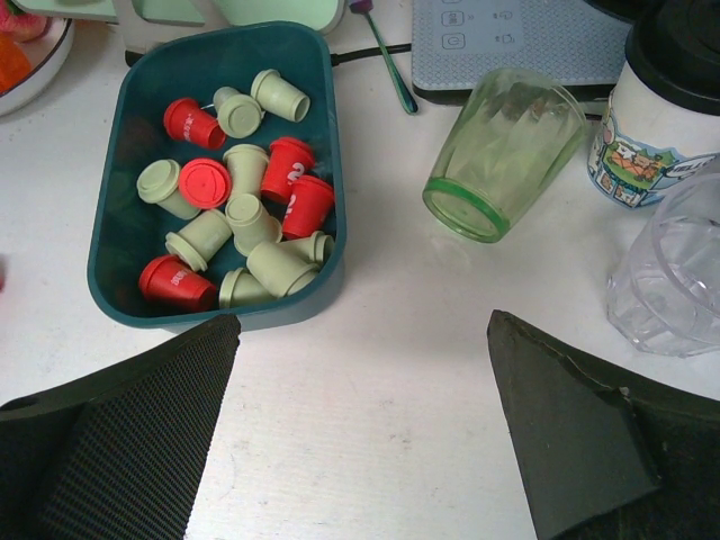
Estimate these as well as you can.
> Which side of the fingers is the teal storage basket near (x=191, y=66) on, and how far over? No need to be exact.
14 cm to the left
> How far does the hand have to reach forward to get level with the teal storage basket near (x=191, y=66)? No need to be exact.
28 cm
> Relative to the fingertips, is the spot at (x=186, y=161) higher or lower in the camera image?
higher
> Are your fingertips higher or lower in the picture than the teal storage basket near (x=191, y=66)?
lower
